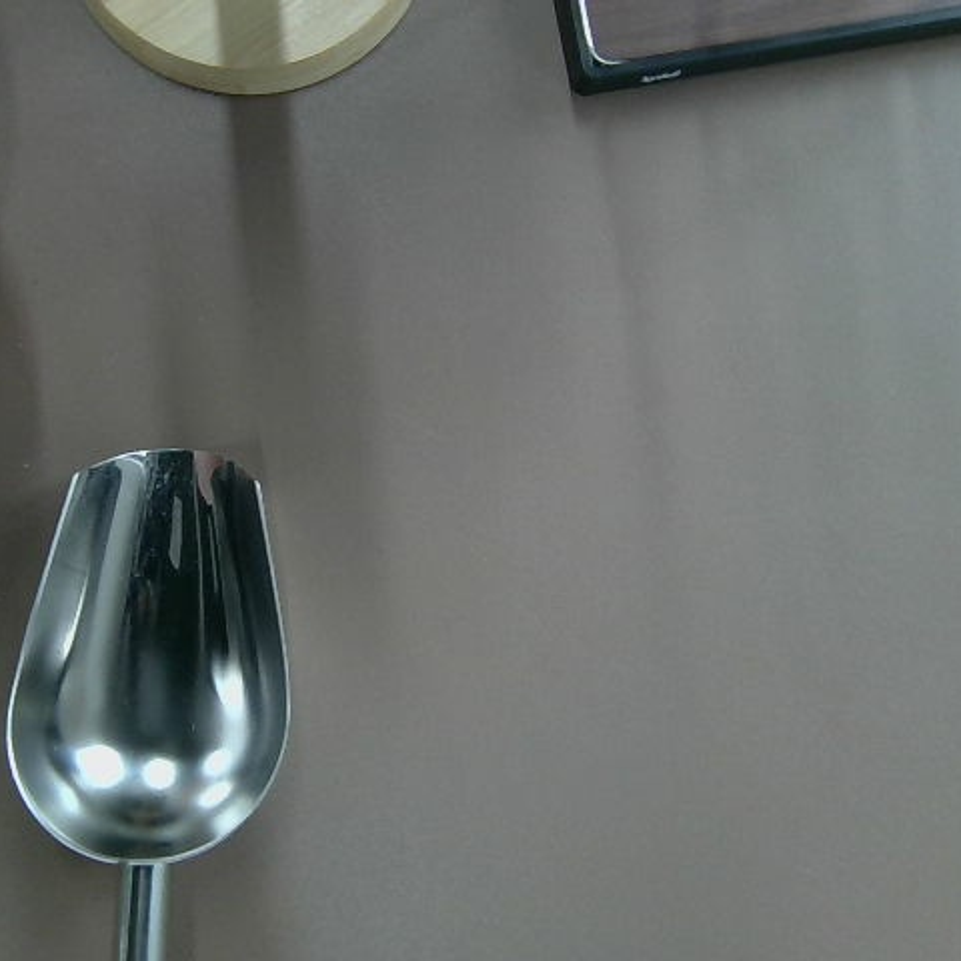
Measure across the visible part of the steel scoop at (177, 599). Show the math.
Real span ~ 14.6 cm
Opposite edges: (112, 863), (213, 457)
Apparent span = sqrt((213 - 112)**2 + (863 - 457)**2) = 418 px
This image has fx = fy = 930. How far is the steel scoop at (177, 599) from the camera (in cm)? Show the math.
Distance = focal length * real span / apparent span = 930 * 14.6 / 418 = 32.5 cm
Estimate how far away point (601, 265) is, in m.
0.372
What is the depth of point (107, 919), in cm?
35.5
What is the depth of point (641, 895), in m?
0.363
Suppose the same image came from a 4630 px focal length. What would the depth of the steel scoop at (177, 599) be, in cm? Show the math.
Distance = focal length * real span / apparent span = 4630 * 14.6 / 418 = 161.7 cm
